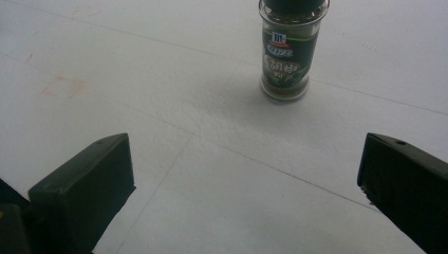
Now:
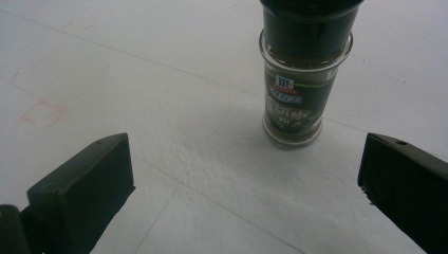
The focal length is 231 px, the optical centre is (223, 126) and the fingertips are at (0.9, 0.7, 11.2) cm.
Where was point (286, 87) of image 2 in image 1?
[280, 42]
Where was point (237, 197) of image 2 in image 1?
[241, 142]
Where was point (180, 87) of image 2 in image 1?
[186, 60]
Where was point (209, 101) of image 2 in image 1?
[213, 70]
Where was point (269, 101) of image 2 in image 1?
[266, 59]
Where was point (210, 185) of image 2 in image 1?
[218, 135]
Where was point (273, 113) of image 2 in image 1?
[269, 70]
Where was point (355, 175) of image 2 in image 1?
[337, 121]
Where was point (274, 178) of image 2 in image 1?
[271, 126]
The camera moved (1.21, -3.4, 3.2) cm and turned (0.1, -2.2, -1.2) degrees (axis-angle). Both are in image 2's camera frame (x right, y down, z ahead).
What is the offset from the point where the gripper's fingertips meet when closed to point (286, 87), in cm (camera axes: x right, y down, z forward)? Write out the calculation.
Match in image 1: (280, 42)
Lens distortion: small
Corrected for the turn = (280, 42) rotated by (-0.1, 2.2, 1.2) degrees = (291, 43)
Parallax in y = 43 - 87 = -44 px
Pixels from centre = 43 - 126 = -83 px
Depth = (focal length * move down - pixels from centre * move ahead) / parallax = (231 * (-3.4) - (-83) * 3.2) / (-44) = (-785.4 - (-265.6)) / (-44) = -519.8 / (-44) = 11.8 cm
Right of the camera = (x - centre x) * depth / focal length = (286 - 223) * 11.8 / 231 = 3.2 cm
Down from the camera = (y - centre y) * depth / focal length = (87 - 126) * 11.8 / 231 = -2.0 cm
From the fingertips = (right, down, depth) - fingertips = (3.2, -2.0, 11.8) - (0.9, 0.7, 11.2) = (2.3, -2.7, 0.6) cm
Between the fingers? no
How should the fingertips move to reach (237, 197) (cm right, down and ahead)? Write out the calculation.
Match in image 1: (241, 142)
Lens distortion: small
Corrected for the turn = (241, 142) rotated by (-0.1, 2.2, 1.2) degrees = (250, 143)
Parallax in y = 143 - 197 = -54 px
Pixels from centre = 143 - 126 = 17 px
Depth = (focal length * move down - pixels from centre * move ahead) / parallax = (231 * (-3.4) - 17 * 3.2) / (-54) = (-785.4 - 54.4) / (-54) = -839.8 / (-54) = 15.6 cm
Right of the camera = (x - centre x) * depth / focal length = (237 - 223) * 15.6 / 231 = 0.9 cm
Down from the camera = (y - centre y) * depth / focal length = (197 - 126) * 15.6 / 231 = 4.8 cm
From the fingertips = (right, down, depth) - fingertips = (0.9, 4.8, 15.6) - (0.9, 0.7, 11.2) = (0.0, 4.1, 4.4) cm
Between the fingers? no
